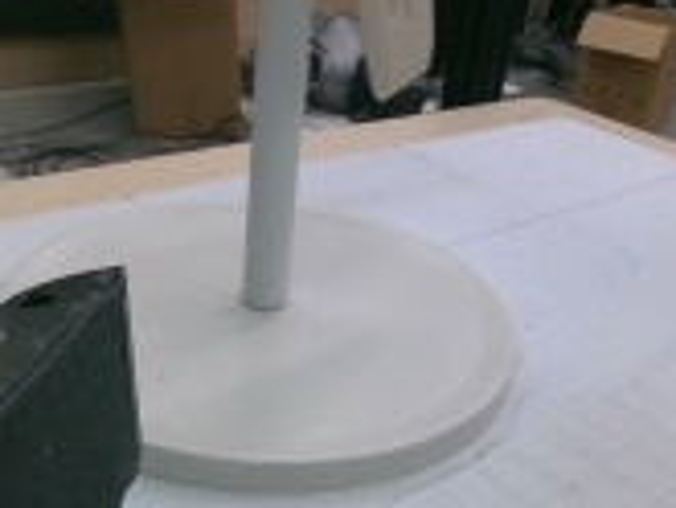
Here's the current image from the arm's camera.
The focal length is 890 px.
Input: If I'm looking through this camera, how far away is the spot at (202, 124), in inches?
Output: 95.9 inches.
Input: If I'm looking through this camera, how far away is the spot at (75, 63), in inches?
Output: 108.6 inches.
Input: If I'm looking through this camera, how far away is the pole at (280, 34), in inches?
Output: 12.6 inches.
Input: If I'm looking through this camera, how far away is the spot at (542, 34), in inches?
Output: 146.2 inches.
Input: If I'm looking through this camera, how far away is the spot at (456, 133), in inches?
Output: 27.1 inches.
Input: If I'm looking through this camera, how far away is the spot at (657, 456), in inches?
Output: 12.7 inches.
